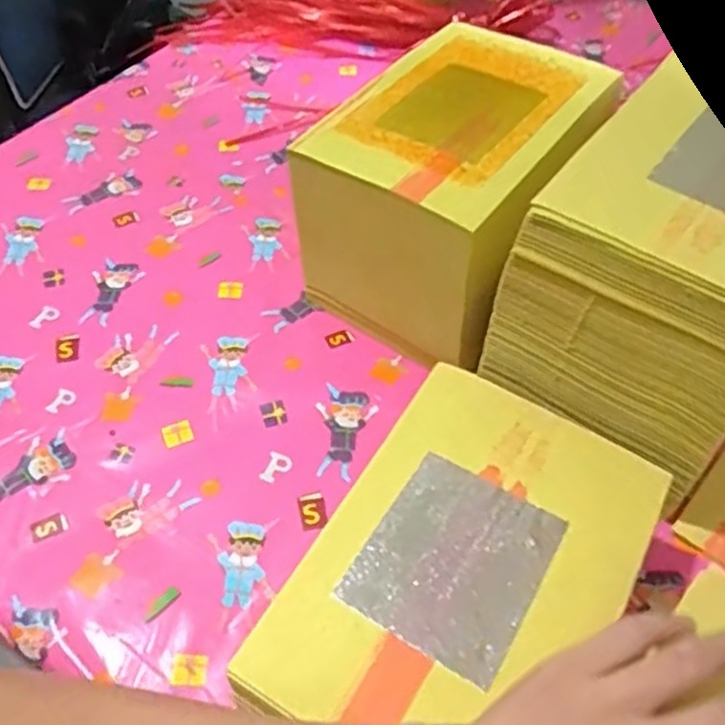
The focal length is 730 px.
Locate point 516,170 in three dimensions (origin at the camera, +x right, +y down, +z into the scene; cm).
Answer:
(10.4, -12.9, 48.9)

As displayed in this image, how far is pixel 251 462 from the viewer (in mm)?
528

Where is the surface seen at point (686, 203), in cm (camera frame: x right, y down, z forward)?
(18.3, -9.0, 41.1)

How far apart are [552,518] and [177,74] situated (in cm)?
65.5

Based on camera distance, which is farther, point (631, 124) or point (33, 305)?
point (33, 305)

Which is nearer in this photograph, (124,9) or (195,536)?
(195,536)

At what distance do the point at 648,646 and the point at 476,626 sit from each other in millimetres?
115

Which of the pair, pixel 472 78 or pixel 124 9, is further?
pixel 124 9

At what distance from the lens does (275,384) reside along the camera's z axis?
0.567 metres

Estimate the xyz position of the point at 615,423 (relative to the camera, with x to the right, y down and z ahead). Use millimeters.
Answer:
(164, 39, 473)

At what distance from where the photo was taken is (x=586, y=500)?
16.57 inches

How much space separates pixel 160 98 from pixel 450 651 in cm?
65.5

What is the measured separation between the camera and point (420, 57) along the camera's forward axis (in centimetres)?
57.9

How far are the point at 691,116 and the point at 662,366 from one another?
0.169 m

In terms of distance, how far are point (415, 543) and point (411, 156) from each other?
258 mm

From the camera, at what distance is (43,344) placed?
590 millimetres

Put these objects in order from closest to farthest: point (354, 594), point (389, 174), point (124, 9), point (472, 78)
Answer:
point (354, 594)
point (389, 174)
point (472, 78)
point (124, 9)

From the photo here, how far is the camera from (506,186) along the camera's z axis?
48.0cm

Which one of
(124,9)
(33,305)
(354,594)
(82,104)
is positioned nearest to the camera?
(354,594)

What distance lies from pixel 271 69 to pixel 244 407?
45.4cm

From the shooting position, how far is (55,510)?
50.4cm

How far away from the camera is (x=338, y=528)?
40.9cm

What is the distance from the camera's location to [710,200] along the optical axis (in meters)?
0.415
